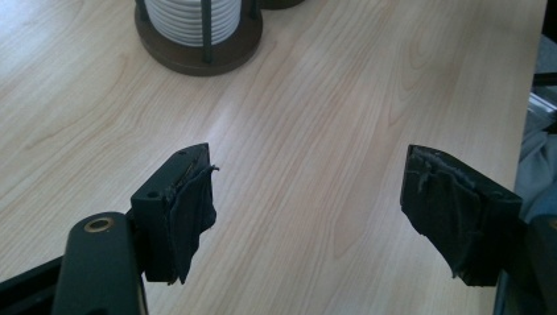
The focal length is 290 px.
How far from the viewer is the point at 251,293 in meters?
0.189

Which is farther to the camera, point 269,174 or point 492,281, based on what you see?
point 269,174

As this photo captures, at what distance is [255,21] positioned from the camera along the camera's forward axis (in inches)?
10.08

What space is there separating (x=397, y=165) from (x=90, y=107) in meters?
0.249

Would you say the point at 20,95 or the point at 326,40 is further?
the point at 326,40

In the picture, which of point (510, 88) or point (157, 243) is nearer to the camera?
point (157, 243)

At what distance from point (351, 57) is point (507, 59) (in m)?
0.190

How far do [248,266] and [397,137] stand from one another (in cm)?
16.8

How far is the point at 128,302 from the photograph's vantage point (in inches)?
1.83

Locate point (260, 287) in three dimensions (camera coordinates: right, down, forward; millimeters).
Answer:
(-12, 87, 191)

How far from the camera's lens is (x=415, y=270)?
0.215m

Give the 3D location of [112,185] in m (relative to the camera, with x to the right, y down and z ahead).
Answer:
(-0.114, 0.019, 0.197)

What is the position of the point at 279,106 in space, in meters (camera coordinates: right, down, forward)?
(0.001, -0.044, 0.244)

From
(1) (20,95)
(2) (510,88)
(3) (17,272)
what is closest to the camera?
(3) (17,272)

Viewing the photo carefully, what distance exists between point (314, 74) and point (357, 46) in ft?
0.197

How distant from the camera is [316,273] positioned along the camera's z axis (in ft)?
0.659

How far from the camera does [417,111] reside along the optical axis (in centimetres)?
26.9

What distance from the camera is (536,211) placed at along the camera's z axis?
22.2 centimetres

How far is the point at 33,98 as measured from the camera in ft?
0.681

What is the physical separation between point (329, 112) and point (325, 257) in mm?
120

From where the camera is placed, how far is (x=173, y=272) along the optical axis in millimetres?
71

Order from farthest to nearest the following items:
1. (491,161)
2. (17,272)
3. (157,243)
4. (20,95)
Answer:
(491,161), (20,95), (17,272), (157,243)

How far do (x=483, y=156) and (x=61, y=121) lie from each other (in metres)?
0.354
